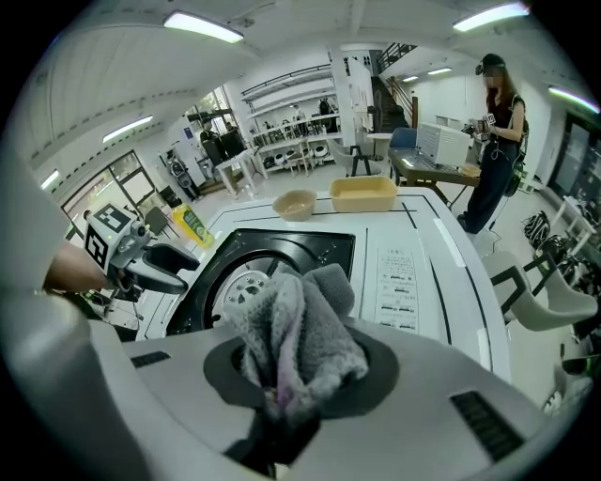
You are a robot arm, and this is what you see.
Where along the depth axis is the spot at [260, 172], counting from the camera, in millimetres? About 3374mm.
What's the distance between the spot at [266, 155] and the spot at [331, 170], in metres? About 1.868m.
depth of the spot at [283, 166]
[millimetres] About 3147mm.
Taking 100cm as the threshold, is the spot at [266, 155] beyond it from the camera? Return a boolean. True
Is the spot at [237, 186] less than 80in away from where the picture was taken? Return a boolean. False
